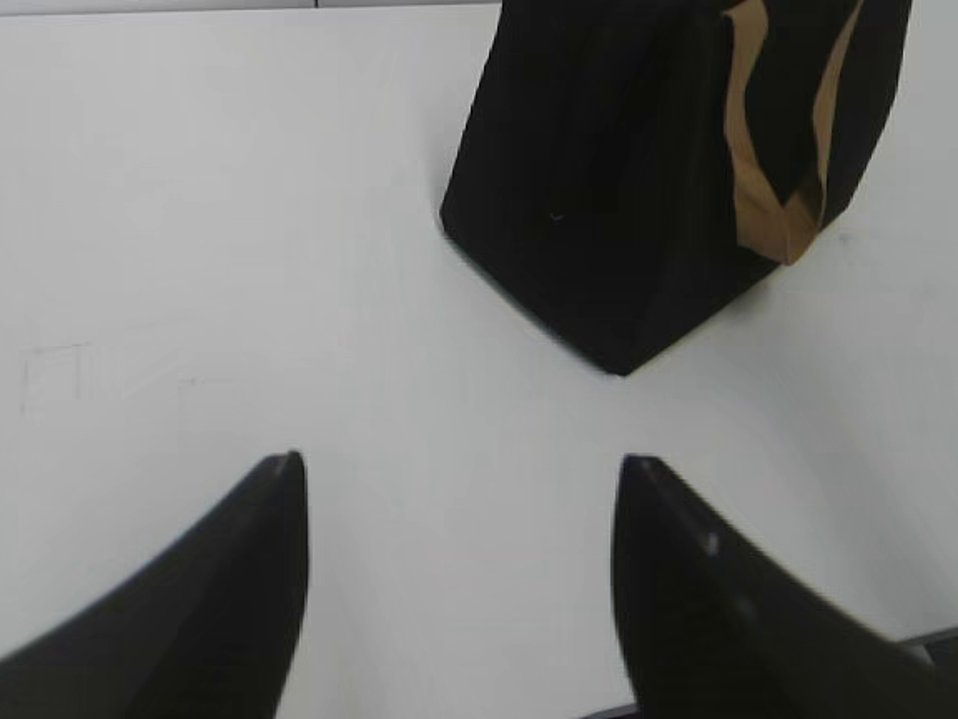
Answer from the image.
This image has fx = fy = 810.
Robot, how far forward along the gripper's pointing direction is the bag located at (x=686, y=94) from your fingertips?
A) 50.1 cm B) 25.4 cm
B
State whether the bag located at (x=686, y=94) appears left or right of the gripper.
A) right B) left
A
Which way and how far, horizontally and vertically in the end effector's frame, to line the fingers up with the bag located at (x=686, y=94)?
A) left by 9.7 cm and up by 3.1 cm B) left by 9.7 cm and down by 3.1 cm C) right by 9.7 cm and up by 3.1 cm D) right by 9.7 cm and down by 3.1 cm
C
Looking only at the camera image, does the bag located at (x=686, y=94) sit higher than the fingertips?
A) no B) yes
B
